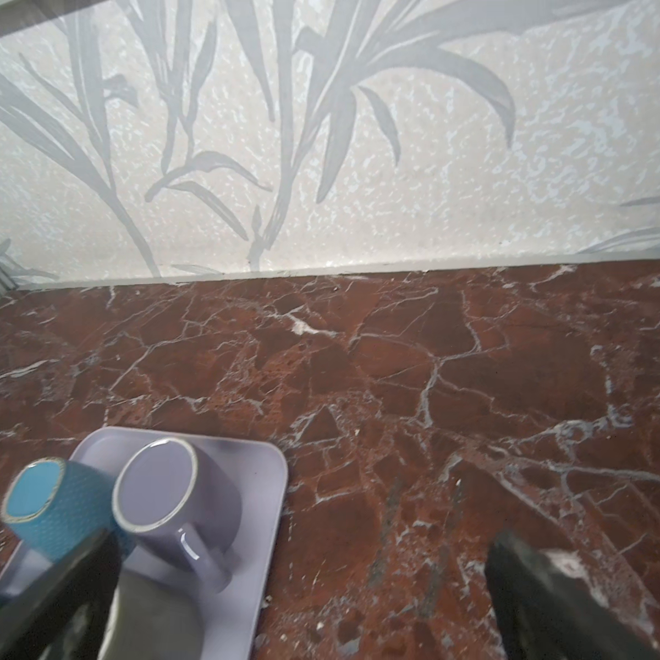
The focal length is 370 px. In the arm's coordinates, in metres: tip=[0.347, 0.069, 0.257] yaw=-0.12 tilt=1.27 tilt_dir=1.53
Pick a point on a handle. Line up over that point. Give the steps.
Handle: pixel (206, 565)
Going straight down, the gripper lands: below the picture
Gap right in the picture ≈ -0.115 m
Gap up in the picture ≈ 0.054 m
Picture right, in the arm's axes = (cos(yaw), sin(yaw)) = (cos(-0.12), sin(-0.12)) = (0.993, -0.120)
Picture up, in the arm's axes = (-sin(yaw), cos(yaw)) = (0.120, 0.993)
Move = gap right × picture right + gap up × picture up = -0.115 × (0.993, -0.120) + 0.054 × (0.120, 0.993) = (-0.108, 0.067) m
Target = tip + move = (0.347, 0.069) + (-0.108, 0.067) = (0.239, 0.136) m
Distance to move = √((-0.108)² + 0.067²) = 0.127 m
Lined up before moving (within 0.02 m)? 0.127 ≥ 0.02, so no
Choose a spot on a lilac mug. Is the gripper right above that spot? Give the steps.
Lilac mug: pixel (176, 498)
Going straight down, the gripper lands: below the picture
Gap right in the picture ≈ -0.133 m
Gap up in the picture ≈ 0.091 m
Picture right, in the arm's axes = (cos(yaw), sin(yaw)) = (cos(-0.12), sin(-0.12)) = (0.993, -0.120)
Picture up, in the arm's axes = (-sin(yaw), cos(yaw)) = (0.120, 0.993)
Move = gap right × picture right + gap up × picture up = -0.133 × (0.993, -0.120) + 0.091 × (0.120, 0.993) = (-0.121, 0.106) m
Target = tip + move = (0.347, 0.069) + (-0.121, 0.106) = (0.226, 0.175) m
Distance to move = √((-0.121)² + 0.106²) = 0.161 m
Lined up (within 0.02 m)? 0.161 ≥ 0.02, so no
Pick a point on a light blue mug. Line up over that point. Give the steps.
Light blue mug: pixel (59, 496)
Going straight down, the gripper lands: below the picture
Gap right in the picture ≈ -0.231 m
Gap up in the picture ≈ 0.098 m
Picture right, in the arm's axes = (cos(yaw), sin(yaw)) = (cos(-0.12), sin(-0.12)) = (0.993, -0.120)
Picture up, in the arm's axes = (-sin(yaw), cos(yaw)) = (0.120, 0.993)
Move = gap right × picture right + gap up × picture up = -0.231 × (0.993, -0.120) + 0.098 × (0.120, 0.993) = (-0.218, 0.125) m
Target = tip + move = (0.347, 0.069) + (-0.218, 0.125) = (0.129, 0.194) m
Distance to move = √((-0.218)² + 0.125²) = 0.251 m
Lined up before moving (within 0.02 m)? 0.251 ≥ 0.02, so no
